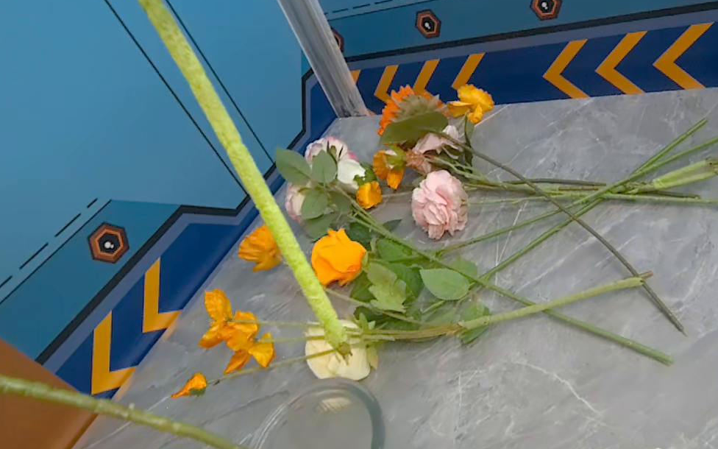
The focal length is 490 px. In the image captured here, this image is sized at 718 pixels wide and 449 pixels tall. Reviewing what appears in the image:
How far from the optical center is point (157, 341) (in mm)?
719

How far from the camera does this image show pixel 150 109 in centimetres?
72.0

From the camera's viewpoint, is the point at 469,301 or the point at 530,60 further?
the point at 530,60

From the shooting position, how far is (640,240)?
1.481 ft

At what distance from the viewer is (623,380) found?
0.368m

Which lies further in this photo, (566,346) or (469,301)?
(469,301)

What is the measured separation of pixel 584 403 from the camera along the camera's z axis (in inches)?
14.60

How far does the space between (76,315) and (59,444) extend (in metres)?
0.135

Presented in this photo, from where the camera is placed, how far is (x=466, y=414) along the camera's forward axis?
41.7 cm

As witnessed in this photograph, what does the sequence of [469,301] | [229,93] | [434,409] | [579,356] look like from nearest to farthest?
1. [579,356]
2. [434,409]
3. [469,301]
4. [229,93]

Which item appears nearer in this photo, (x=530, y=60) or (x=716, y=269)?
(x=716, y=269)

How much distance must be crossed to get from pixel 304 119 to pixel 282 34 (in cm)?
13.5

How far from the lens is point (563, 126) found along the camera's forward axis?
2.075 feet

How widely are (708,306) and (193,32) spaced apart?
720 millimetres

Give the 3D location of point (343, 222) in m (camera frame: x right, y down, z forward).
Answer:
(-0.012, -0.002, 0.675)

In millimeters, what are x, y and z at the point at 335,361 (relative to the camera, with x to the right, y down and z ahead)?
(-17, 122, 487)

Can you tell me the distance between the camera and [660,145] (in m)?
0.527

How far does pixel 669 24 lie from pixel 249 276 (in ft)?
2.127

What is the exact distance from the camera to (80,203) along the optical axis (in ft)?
2.168

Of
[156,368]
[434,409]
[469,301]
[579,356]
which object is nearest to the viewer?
[579,356]

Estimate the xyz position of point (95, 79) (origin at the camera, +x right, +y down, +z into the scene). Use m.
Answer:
(-0.294, -0.158, 0.670)

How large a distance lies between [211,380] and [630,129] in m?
0.568

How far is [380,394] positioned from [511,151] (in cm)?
34.8
